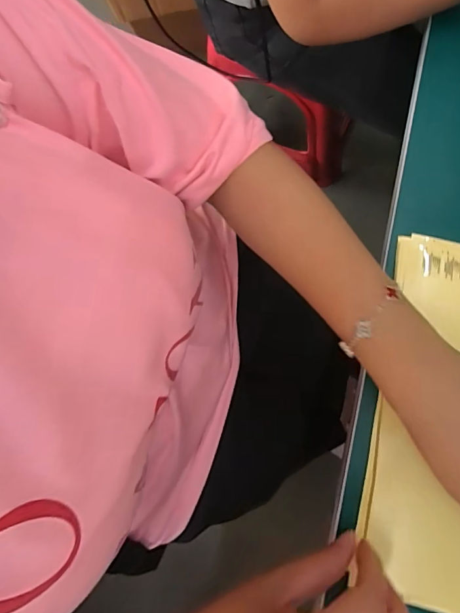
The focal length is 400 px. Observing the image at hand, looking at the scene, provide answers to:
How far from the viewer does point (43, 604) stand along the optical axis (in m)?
0.246

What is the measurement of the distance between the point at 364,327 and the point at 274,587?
14.7cm

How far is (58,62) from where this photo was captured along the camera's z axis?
0.598 ft

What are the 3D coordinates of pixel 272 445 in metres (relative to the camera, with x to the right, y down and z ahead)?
(0.060, 0.136, 0.507)

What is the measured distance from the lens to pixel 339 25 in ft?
1.002

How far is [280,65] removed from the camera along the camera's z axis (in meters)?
0.519

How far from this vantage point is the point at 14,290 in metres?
0.203

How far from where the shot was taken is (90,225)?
8.24 inches

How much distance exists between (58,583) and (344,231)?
0.741ft

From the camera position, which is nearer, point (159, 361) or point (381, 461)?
point (159, 361)

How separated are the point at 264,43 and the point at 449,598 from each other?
60.3 centimetres

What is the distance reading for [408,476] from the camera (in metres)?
0.304

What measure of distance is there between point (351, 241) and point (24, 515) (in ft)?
0.697

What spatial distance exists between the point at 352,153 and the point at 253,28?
0.565m

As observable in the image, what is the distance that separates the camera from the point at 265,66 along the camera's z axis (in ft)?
1.785

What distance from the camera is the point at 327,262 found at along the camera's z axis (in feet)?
0.830

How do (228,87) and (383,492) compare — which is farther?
(383,492)

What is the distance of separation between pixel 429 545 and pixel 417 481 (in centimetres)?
3.5

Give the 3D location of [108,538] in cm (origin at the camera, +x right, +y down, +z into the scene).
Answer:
(-5.4, 10.7, 27.0)

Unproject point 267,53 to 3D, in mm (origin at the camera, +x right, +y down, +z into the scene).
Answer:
(55, -378, 517)
